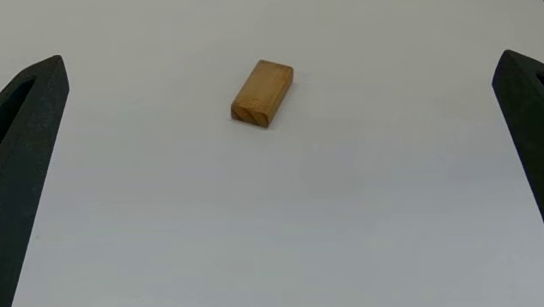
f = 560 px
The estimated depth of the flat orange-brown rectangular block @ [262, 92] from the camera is 37.6cm.
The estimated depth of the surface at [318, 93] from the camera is 40.7cm.
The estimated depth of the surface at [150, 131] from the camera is 36.9cm.
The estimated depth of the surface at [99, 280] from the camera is 28.8cm.
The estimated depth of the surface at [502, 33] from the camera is 47.9cm.
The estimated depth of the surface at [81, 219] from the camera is 31.4cm.
